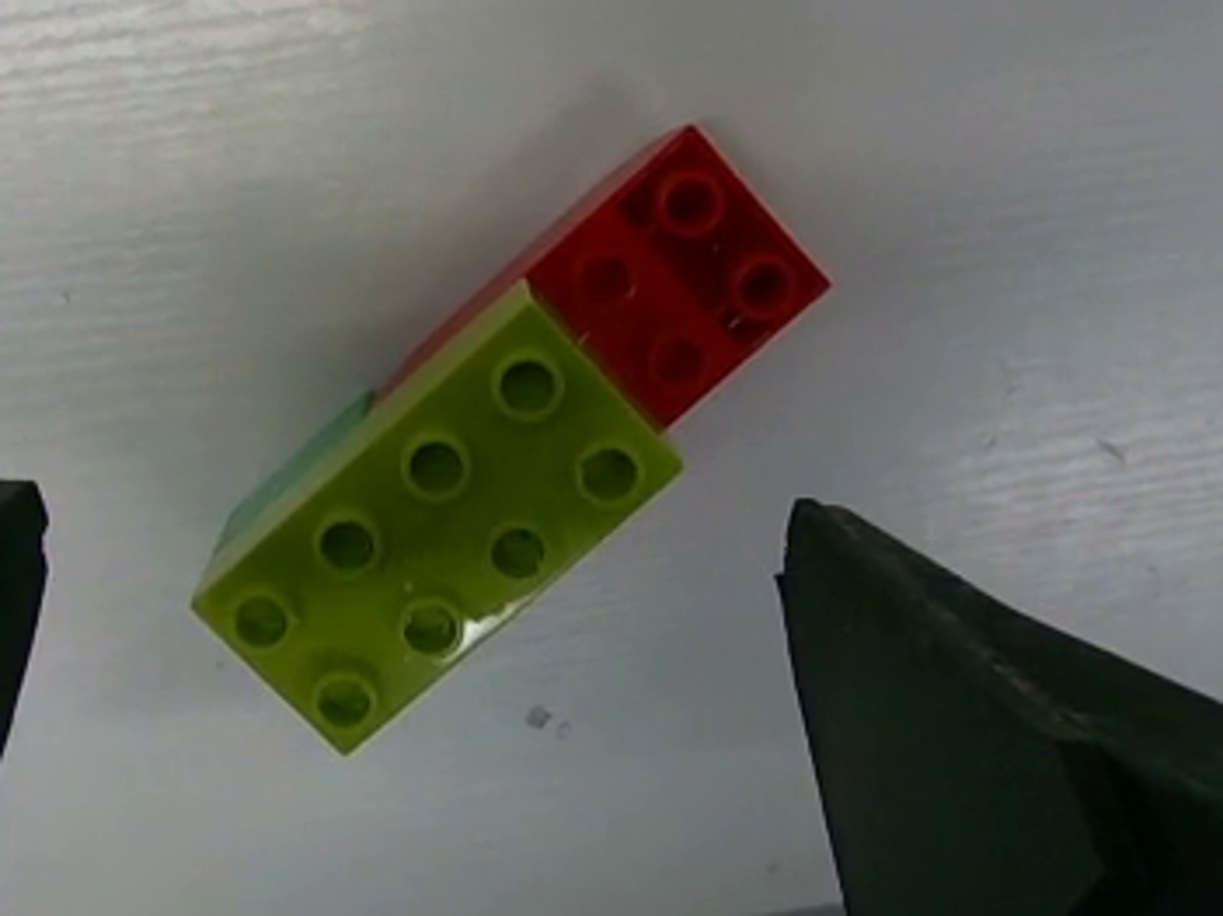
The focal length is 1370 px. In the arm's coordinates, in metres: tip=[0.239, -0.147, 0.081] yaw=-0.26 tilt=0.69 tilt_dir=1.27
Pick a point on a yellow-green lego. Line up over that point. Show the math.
Yellow-green lego: pixel (503, 461)
Where the gripper would land: (407, 452)
Offset right in the picture ≈ 0.012 m
Offset up in the picture ≈ -0.002 m
Picture right, in the arm's axes = (cos(yaw), sin(yaw)) = (cos(-0.26), sin(-0.26)) = (0.966, -0.257)
Picture up, in the arm's axes = (-sin(yaw), cos(yaw)) = (0.257, 0.966)
Move = offset right × picture right + offset up × picture up = 0.012 × (0.966, -0.257) + (-0.002) × (0.257, 0.966) = (0.011, -0.005) m
Goal = tip + move = (0.239, -0.147) + (0.011, -0.005) = (0.250, -0.152) m
Distance to move = √(0.011² + (-0.005)²) = 0.012 m
Already lined up (within 0.02 m)? 0.012 < 0.02, so yes
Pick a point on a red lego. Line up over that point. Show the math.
Red lego: pixel (674, 273)
Where the gripper would land: (407, 452)
Offset right in the picture ≈ 0.038 m
Offset up in the picture ≈ 0.020 m
Picture right, in the arm's axes = (cos(yaw), sin(yaw)) = (cos(-0.26), sin(-0.26)) = (0.966, -0.257)
Picture up, in the arm's axes = (-sin(yaw), cos(yaw)) = (0.257, 0.966)
Move = offset right × picture right + offset up × picture up = 0.038 × (0.966, -0.257) + 0.020 × (0.257, 0.966) = (0.042, 0.010) m
Goal = tip + move = (0.239, -0.147) + (0.042, 0.010) = (0.281, -0.137) m
Distance to move = √(0.042² + 0.010²) = 0.043 m
Already lined up (within 0.02 m)? 0.043 ≥ 0.02, so no
